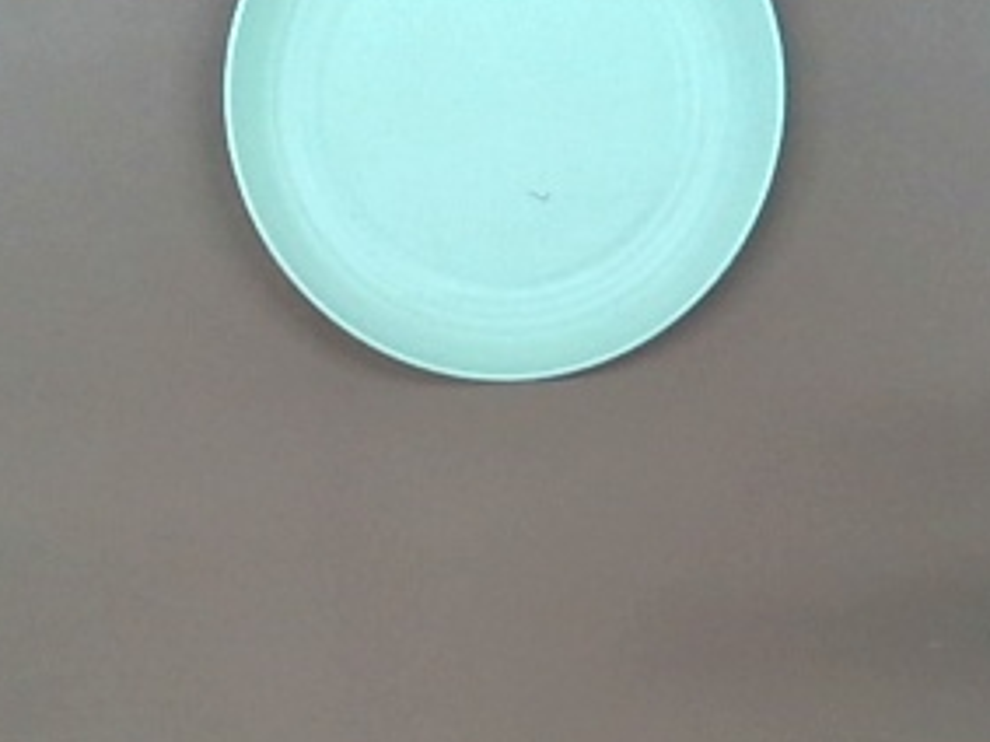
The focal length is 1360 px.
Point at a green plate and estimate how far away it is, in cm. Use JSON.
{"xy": [505, 92], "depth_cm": 56.5}
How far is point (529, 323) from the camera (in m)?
0.57
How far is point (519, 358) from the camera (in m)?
0.57
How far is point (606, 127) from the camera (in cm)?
56.8
